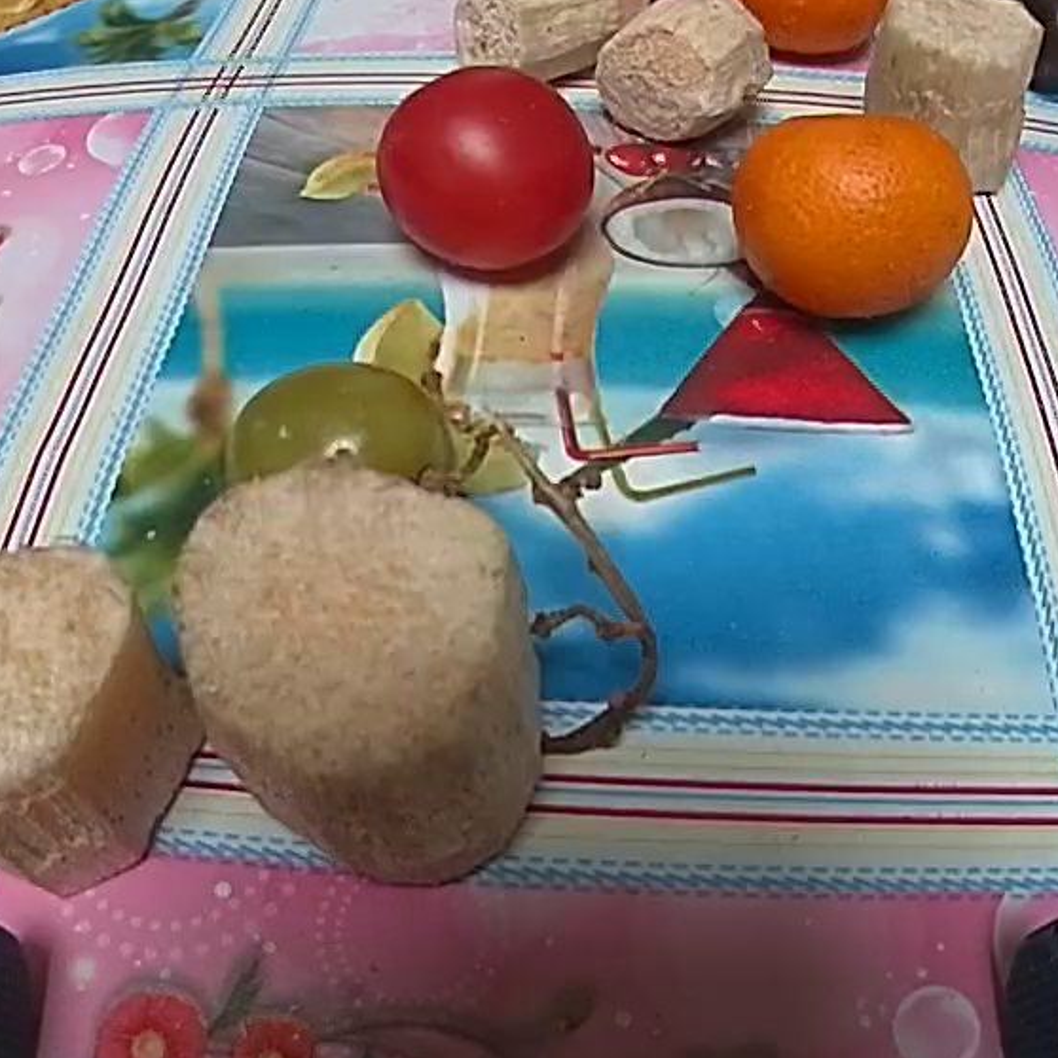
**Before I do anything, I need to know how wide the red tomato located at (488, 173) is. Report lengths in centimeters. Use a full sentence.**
The red tomato located at (488, 173) is approximately 3.0 cm in width.

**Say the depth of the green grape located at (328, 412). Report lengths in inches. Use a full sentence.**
The distance from the camera to the green grape located at (328, 412) is 4.9 in.

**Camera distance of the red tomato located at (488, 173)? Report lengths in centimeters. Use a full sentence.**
Measured from the camera, the red tomato located at (488, 173) is 15.6 cm away.

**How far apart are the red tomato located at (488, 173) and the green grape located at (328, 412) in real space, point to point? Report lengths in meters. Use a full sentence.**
As the crow flies, the red tomato located at (488, 173) to the green grape located at (328, 412) is 0.053 m.

